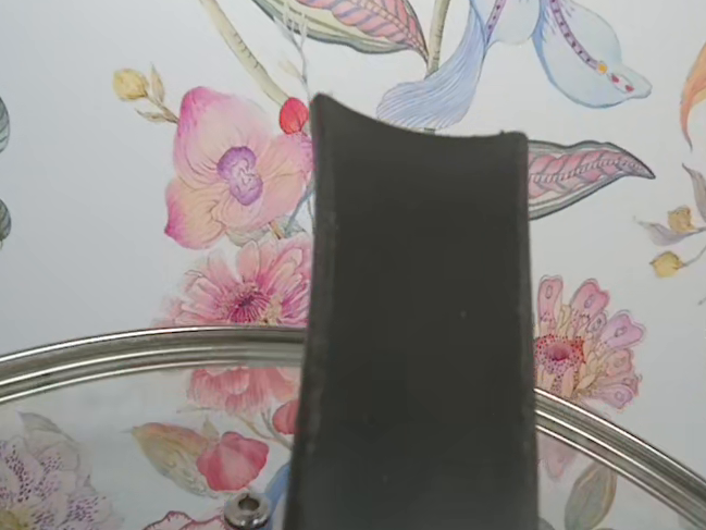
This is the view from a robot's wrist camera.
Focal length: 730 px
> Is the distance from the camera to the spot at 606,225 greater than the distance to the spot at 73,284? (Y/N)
Y
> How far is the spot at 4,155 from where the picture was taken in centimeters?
Close to 39.8 cm.
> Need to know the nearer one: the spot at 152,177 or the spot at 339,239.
Going with the spot at 339,239.
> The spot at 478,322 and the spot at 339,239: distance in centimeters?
It comes to 2.1 cm.
